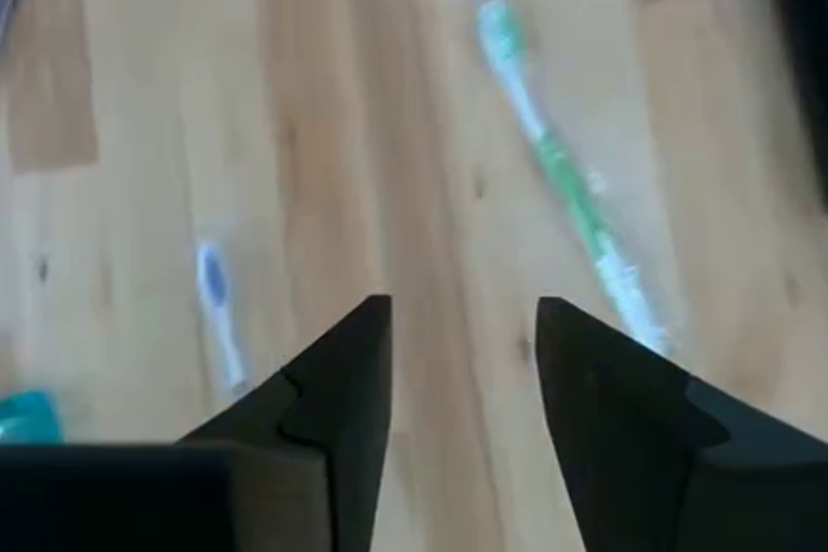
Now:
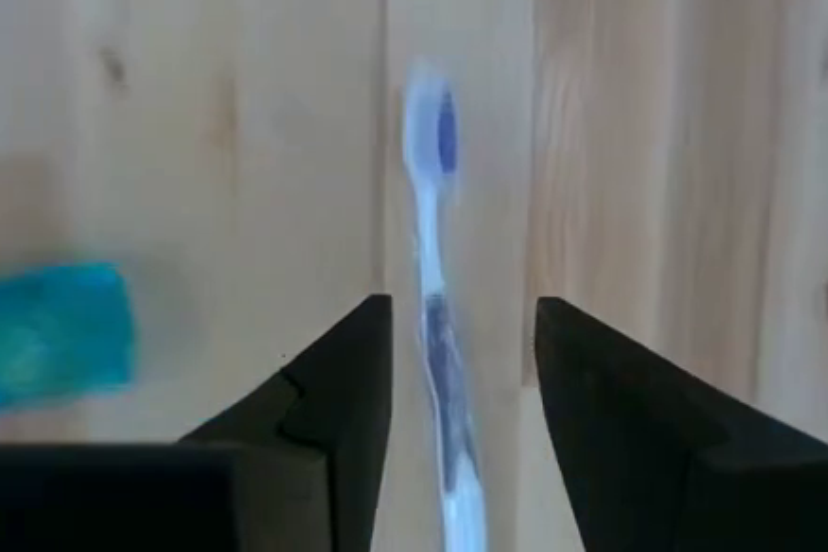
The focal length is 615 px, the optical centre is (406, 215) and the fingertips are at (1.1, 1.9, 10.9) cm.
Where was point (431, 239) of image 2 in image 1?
[228, 345]
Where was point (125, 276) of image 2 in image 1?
[55, 397]
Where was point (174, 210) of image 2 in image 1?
[80, 352]
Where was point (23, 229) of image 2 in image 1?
out of view
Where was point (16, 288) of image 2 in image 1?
out of view
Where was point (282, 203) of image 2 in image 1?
[140, 337]
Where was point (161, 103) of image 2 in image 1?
[69, 287]
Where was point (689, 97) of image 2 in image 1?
[386, 222]
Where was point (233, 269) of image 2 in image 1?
[116, 384]
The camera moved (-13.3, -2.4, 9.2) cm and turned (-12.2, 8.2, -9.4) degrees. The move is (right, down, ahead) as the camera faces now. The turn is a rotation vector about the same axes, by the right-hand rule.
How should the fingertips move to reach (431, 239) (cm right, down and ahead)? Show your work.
Match in image 1: (228, 345)
Lens distortion: small
With the camera's turn undone = (228, 345) rotated by (12.2, -8.2, 9.4) degrees = (123, 177)
Parallax in x = 123 - 431 = -308 px
Pixels from centre = 123 - 406 = -283 px
Depth = (focal length * move right - pixels from centre * move ahead) / parallax = (615 * (-13.3) - (-283) * 9.2) / (-308) = (-8179.5 - (-2603.6)) / (-308) = -5575.9 / (-308) = 18.1 cm
Right of the camera = (x - centre x) * depth / focal length = (431 - 406) * 18.1 / 615 = 0.7 cm
Down from the camera = (y - centre y) * depth / focal length = (239 - 215) * 18.1 / 615 = 0.7 cm
Offset = (right, down, depth) - fingertips = (0.7, 0.7, 18.1) - (1.1, 1.9, 10.9) = (-0.4, -1.2, 7.2) cm
Would closing now pinch that exact spot? no
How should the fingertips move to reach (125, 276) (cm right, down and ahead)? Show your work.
Match in image 1: (55, 397)
Lens distortion: small
With the camera's turn undone = (55, 397) rotated by (12.2, -8.2, 9.4) degrees = (-76, 202)
Parallax in x = -76 - 125 = -201 px
Pixels from centre = -76 - 406 = -482 px
Depth = (focal length * move right - pixels from centre * move ahead) / parallax = (615 * (-13.3) - (-482) * 9.2) / (-201) = (-8179.5 - (-4434.4)) / (-201) = -3745.1 / (-201) = 18.6 cm
Right of the camera = (x - centre x) * depth / focal length = (125 - 406) * 18.6 / 615 = -8.5 cm
Down from the camera = (y - centre y) * depth / focal length = (276 - 215) * 18.6 / 615 = 1.8 cm
Offset = (right, down, depth) - fingertips = (-8.5, 1.8, 18.6) - (1.1, 1.9, 10.9) = (-9.6, -0.1, 7.7) cm
Would closing now pinch that exact spot? no
